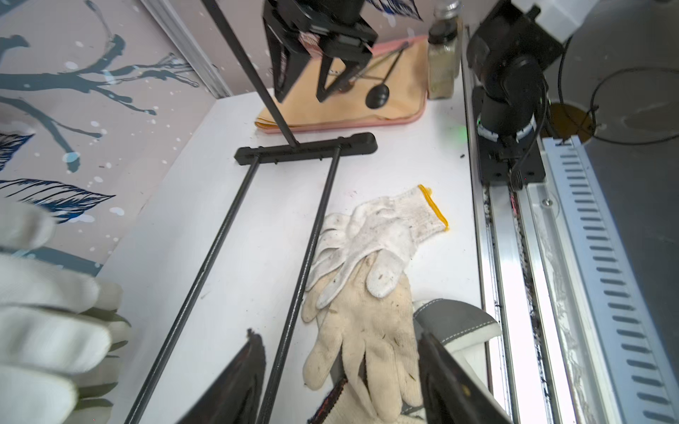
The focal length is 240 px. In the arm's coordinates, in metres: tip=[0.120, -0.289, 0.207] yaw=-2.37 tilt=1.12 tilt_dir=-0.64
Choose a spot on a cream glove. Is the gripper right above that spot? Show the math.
Cream glove: at (366, 323)
Spot straight below the gripper: (396, 369)
Offset right in the image: about -0.025 m
Offset up in the image: about 0.039 m
Image right, in the arm's axes = (cos(yaw), sin(yaw)) = (cos(-2.37), sin(-2.37)) = (-0.717, -0.697)
Image up, in the arm's axes = (-sin(yaw), cos(yaw)) = (0.697, -0.717)
Move = offset right * image right + offset up * image up = -0.025 * (-0.717, -0.697) + 0.039 * (0.697, -0.717) = (0.045, -0.011) m
Goal = tip + move = (0.120, -0.289) + (0.045, -0.011) = (0.165, -0.300) m
Length of the move = sqrt(0.045^2 + (-0.011)^2) = 0.046 m
Lined up (within 0.02 m)? 0.046 >= 0.02, so no
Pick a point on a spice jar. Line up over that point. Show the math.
Spice jar: at (443, 58)
Spot straight below the gripper: (396, 369)
Offset right in the image: about 0.140 m
Offset up in the image: about 0.393 m
Image right, in the arm's axes = (cos(yaw), sin(yaw)) = (cos(-2.37), sin(-2.37)) = (-0.717, -0.697)
Image up, in the arm's axes = (-sin(yaw), cos(yaw)) = (0.697, -0.717)
Move = offset right * image right + offset up * image up = 0.140 * (-0.717, -0.697) + 0.393 * (0.697, -0.717) = (0.174, -0.379) m
Goal = tip + move = (0.120, -0.289) + (0.174, -0.379) = (0.294, -0.668) m
Length of the move = sqrt(0.174^2 + (-0.379)^2) = 0.417 m
Lined up to begin with (within 0.02 m)? 0.417 >= 0.02, so no
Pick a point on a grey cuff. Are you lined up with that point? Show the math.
Grey cuff: at (453, 319)
Spot straight below the gripper: (396, 369)
Offset right in the image: about 0.062 m
Offset up in the image: about 0.037 m
Image right, in the arm's axes = (cos(yaw), sin(yaw)) = (cos(-2.37), sin(-2.37)) = (-0.717, -0.697)
Image up, in the arm's axes = (-sin(yaw), cos(yaw)) = (0.697, -0.717)
Move = offset right * image right + offset up * image up = 0.062 * (-0.717, -0.697) + 0.037 * (0.697, -0.717) = (-0.019, -0.070) m
Goal = tip + move = (0.120, -0.289) + (-0.019, -0.070) = (0.101, -0.359) m
Length of the move = sqrt((-0.019)^2 + (-0.070)^2) = 0.073 m
Lined up (within 0.02 m)? 0.073 >= 0.02, so no
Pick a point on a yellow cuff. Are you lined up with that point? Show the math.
Yellow cuff: at (434, 207)
Spot straight below the gripper: (396, 369)
Offset right in the image: about 0.076 m
Offset up in the image: about 0.176 m
Image right, in the arm's axes = (cos(yaw), sin(yaw)) = (cos(-2.37), sin(-2.37)) = (-0.717, -0.697)
Image up, in the arm's axes = (-sin(yaw), cos(yaw)) = (0.697, -0.717)
Move = offset right * image right + offset up * image up = 0.076 * (-0.717, -0.697) + 0.176 * (0.697, -0.717) = (0.068, -0.179) m
Goal = tip + move = (0.120, -0.289) + (0.068, -0.179) = (0.188, -0.468) m
Length of the move = sqrt(0.068^2 + (-0.179)^2) = 0.191 m
Lined up (within 0.02 m)? 0.191 >= 0.02, so no
